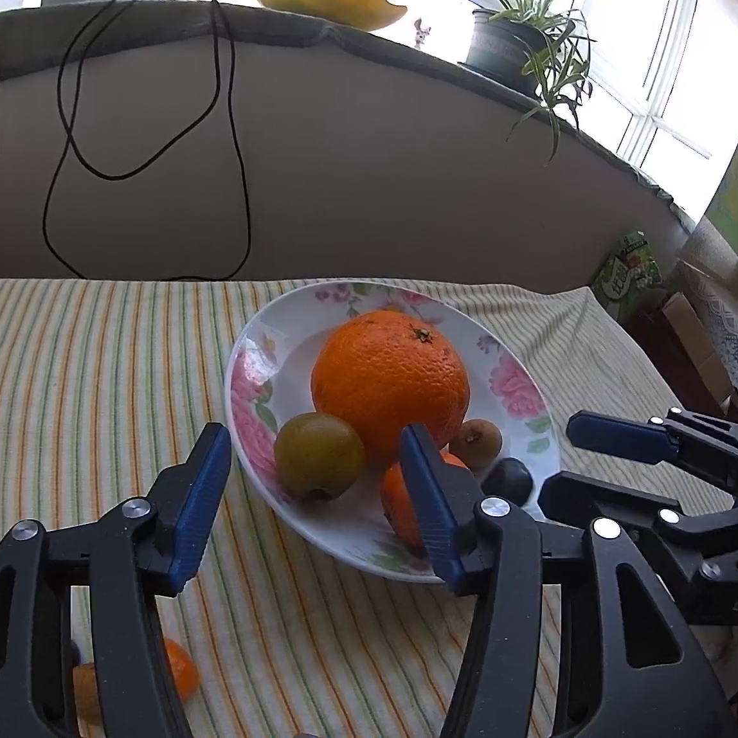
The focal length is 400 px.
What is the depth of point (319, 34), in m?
0.314
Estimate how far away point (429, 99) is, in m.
0.396
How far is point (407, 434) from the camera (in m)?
0.110
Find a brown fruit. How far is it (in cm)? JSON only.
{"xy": [478, 440], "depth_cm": 18.1}
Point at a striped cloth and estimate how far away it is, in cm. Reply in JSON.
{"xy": [14, 400], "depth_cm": 15.5}
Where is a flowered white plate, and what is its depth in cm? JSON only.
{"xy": [275, 353], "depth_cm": 19.8}
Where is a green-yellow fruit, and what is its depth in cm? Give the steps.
Pixel: (317, 452)
Endpoints: (274, 456), (365, 456)
Apparent size = 365 - 274 = 91 px
True size ≈ 3.3 cm
Depth = focal length × true size / apparent size = 400 × 3.3 / 91 = 14.5 cm
